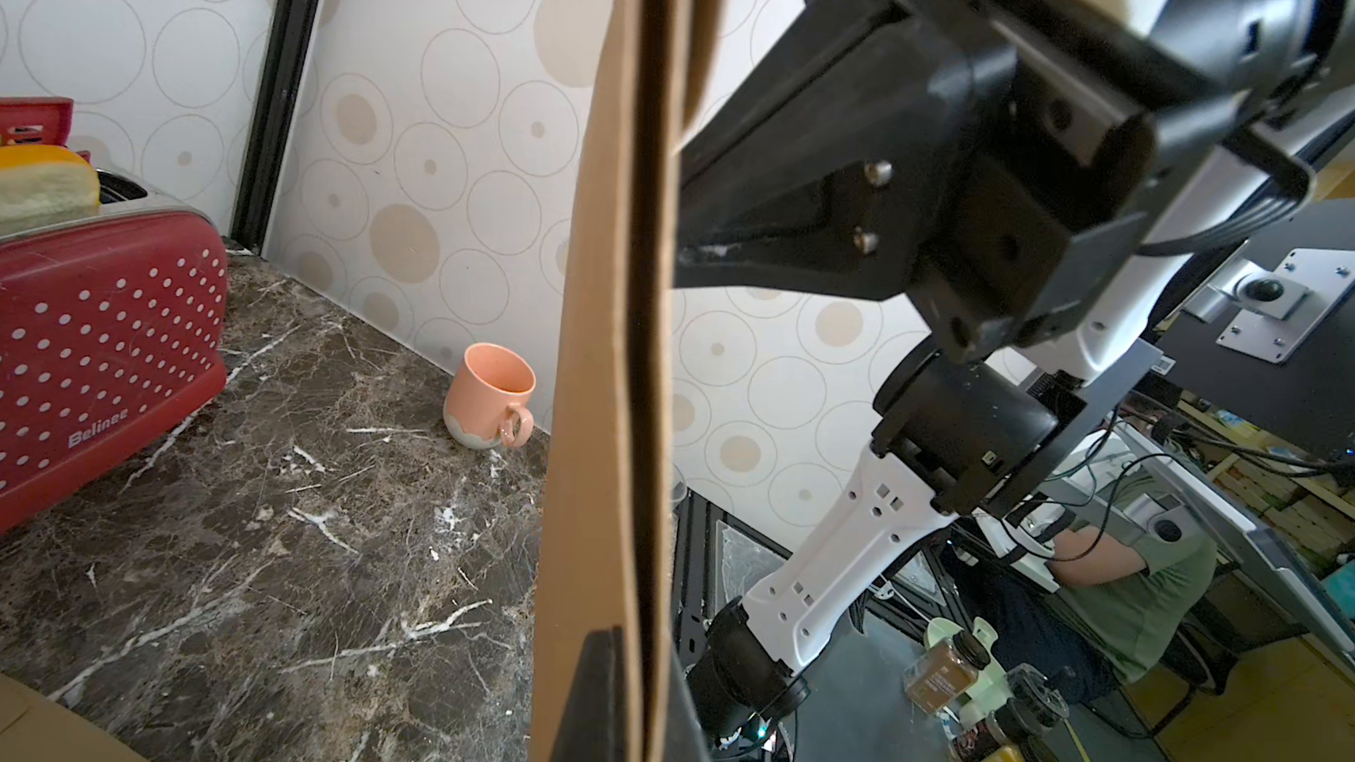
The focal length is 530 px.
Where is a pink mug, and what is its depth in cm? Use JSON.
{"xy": [490, 394], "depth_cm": 59.7}
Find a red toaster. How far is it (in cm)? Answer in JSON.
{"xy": [32, 374], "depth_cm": 32.3}
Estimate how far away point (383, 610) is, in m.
0.445
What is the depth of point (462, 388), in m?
0.612
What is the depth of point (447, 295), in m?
0.771
